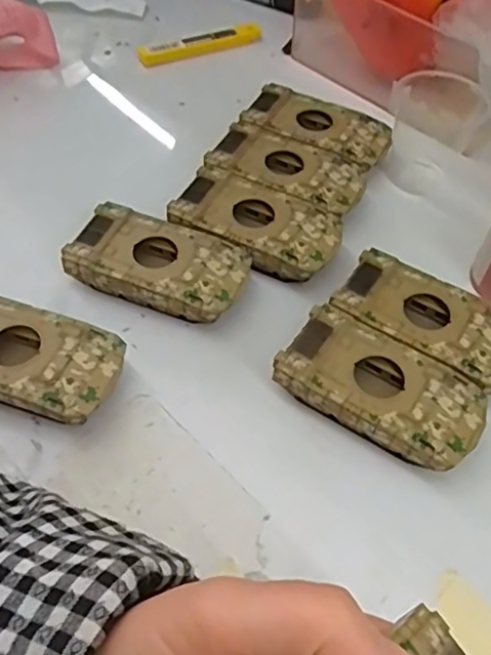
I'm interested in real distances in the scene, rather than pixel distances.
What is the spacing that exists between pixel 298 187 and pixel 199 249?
7.9 cm

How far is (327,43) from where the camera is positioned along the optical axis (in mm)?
503

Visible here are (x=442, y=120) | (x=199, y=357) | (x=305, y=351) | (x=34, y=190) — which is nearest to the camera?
(x=305, y=351)

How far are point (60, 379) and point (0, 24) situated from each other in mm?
310

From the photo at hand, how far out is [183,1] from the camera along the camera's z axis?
0.567 meters

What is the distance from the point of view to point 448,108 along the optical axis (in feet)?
1.434

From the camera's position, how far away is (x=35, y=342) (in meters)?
0.305

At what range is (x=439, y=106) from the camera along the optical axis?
43.9cm

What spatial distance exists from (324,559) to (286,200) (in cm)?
20.4

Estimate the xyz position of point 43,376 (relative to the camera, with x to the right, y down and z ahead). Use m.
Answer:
(-0.095, 0.023, 0.288)

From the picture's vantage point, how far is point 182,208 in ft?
1.182

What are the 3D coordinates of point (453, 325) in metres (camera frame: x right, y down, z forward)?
(0.107, -0.001, 0.320)

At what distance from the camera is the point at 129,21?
1.725 feet

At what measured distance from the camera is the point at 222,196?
0.370 metres

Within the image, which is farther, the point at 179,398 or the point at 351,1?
the point at 351,1

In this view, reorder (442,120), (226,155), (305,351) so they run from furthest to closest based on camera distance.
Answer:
(442,120) → (226,155) → (305,351)

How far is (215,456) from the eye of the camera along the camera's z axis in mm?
295

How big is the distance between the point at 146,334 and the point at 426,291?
154 millimetres

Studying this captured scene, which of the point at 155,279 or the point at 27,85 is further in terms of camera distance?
the point at 27,85

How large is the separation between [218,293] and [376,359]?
3.49 inches

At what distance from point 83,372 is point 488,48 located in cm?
29.4

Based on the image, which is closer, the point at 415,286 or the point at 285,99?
the point at 415,286

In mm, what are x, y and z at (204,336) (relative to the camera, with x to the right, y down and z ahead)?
(-23, 5, 340)
